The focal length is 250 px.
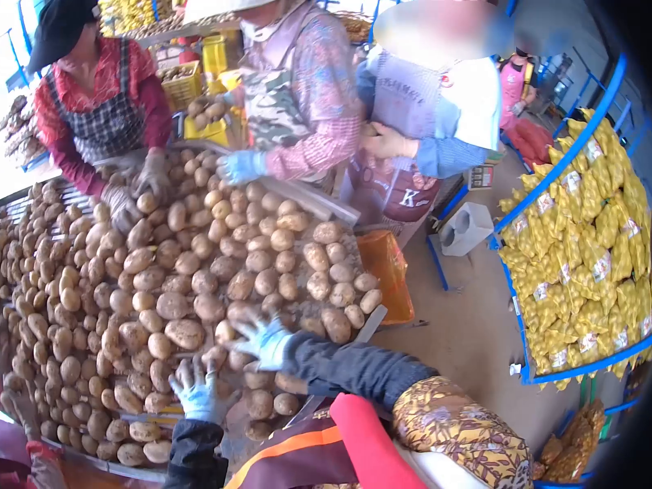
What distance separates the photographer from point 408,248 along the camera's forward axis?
171.3 cm

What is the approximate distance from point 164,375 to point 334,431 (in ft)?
1.273

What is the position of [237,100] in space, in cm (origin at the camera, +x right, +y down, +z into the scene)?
(-29.3, -50.6, 73.0)

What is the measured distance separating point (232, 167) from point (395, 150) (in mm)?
432

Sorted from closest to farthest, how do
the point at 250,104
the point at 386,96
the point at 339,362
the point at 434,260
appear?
the point at 339,362 < the point at 250,104 < the point at 386,96 < the point at 434,260

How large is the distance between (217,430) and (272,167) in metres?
0.578

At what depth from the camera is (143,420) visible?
13.57 inches

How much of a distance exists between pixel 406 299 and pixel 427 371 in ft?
1.439

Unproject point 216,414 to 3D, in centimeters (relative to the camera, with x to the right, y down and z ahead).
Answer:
(-18.8, 31.7, 34.9)

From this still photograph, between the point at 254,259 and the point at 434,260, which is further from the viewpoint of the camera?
the point at 434,260

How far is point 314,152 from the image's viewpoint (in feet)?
1.737

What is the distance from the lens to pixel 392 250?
2.566 ft

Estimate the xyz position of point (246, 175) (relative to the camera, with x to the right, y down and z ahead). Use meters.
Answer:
(-0.196, -0.175, 0.589)

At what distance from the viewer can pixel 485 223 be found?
1196 millimetres

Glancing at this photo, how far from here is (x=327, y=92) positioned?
397 millimetres

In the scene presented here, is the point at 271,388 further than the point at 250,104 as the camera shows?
No

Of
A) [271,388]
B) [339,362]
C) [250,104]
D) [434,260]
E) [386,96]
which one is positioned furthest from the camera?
[434,260]

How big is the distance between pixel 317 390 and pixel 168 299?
37.4 cm

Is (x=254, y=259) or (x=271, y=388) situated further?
(x=254, y=259)

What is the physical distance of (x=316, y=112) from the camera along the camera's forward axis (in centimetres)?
44.3

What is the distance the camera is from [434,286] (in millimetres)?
1527

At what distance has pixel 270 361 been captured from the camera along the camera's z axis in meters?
0.443

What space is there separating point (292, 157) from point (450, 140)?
0.431 meters
